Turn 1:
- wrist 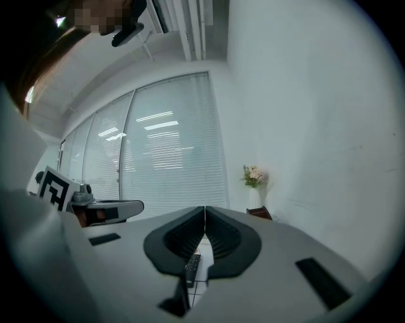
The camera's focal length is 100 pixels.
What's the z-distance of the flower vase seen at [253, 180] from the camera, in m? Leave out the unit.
0.600

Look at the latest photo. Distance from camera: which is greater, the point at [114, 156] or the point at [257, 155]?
point at [114, 156]

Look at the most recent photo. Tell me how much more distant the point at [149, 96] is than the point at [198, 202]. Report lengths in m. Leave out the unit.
0.250

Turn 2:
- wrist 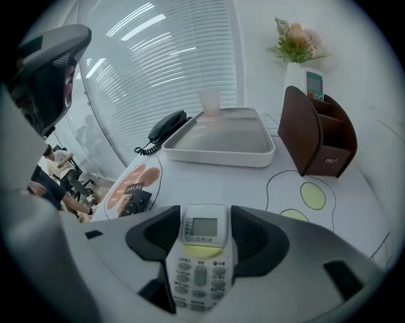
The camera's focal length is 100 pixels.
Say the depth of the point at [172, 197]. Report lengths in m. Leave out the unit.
0.135

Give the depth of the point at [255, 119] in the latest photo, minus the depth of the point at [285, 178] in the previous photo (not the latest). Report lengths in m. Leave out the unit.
-0.152

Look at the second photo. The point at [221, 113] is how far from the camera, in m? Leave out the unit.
0.352

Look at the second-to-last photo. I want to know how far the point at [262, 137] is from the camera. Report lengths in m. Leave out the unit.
0.630

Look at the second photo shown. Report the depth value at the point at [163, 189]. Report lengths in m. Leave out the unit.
0.148

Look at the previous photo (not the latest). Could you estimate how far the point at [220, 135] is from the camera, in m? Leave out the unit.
0.800

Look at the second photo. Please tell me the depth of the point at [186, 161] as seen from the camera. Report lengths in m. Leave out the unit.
0.189

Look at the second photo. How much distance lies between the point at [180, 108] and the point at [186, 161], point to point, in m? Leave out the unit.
0.387

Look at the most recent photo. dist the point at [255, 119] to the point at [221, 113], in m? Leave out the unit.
0.139

